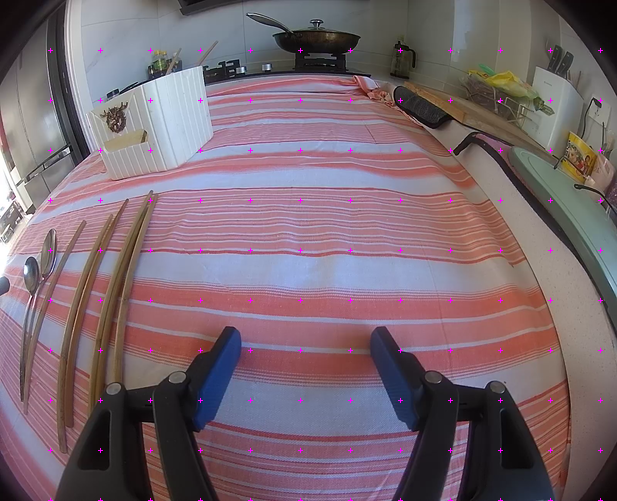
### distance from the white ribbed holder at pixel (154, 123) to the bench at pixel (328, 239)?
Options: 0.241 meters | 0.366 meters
0.241 meters

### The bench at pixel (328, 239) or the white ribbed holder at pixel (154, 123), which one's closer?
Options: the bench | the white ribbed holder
the bench

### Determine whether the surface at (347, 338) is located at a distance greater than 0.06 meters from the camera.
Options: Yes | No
Yes

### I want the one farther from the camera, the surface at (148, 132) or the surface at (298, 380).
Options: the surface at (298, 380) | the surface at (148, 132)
the surface at (148, 132)

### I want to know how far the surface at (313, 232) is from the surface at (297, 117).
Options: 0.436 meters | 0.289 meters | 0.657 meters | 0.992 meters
0.289 meters

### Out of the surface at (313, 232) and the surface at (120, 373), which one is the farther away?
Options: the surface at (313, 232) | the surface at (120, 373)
the surface at (313, 232)

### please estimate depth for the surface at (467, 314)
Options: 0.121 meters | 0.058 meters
0.121 meters

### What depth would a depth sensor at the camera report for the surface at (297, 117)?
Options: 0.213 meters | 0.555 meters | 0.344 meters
0.344 meters

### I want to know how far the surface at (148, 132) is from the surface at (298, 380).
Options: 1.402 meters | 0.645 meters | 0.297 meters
0.297 meters

